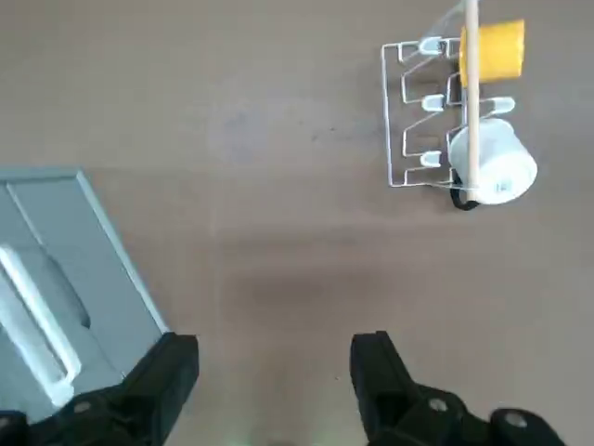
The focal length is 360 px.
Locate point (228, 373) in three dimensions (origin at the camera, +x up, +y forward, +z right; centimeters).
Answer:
(-27.6, 67.1, -13.3)

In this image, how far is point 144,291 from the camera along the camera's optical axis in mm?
632

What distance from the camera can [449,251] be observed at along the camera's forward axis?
63.9 centimetres

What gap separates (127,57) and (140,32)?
0.04m

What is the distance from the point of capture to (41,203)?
49.2 cm

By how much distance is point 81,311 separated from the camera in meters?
0.48

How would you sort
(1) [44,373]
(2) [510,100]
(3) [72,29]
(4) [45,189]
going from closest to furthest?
(1) [44,373], (2) [510,100], (4) [45,189], (3) [72,29]

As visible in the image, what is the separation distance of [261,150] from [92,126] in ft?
0.92

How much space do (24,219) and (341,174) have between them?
0.46 meters

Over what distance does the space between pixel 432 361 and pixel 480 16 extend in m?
0.60

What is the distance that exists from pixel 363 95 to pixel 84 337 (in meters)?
0.54

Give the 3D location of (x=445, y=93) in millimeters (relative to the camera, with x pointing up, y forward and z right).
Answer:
(221, 591, 240)

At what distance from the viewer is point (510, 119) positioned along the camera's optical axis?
1.965 ft

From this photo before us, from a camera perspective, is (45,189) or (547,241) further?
(547,241)

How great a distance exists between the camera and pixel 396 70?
58.3cm

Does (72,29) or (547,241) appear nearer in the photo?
(72,29)

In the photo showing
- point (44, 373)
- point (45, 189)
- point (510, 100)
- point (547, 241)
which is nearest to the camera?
point (44, 373)

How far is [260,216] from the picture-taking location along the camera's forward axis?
0.62 m

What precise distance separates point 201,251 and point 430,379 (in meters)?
0.49

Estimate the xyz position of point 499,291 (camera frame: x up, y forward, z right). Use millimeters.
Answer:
(-118, 653, 366)

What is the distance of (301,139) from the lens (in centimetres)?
60.0

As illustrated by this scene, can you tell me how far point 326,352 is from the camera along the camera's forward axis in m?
0.67

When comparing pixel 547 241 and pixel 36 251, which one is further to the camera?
pixel 547 241
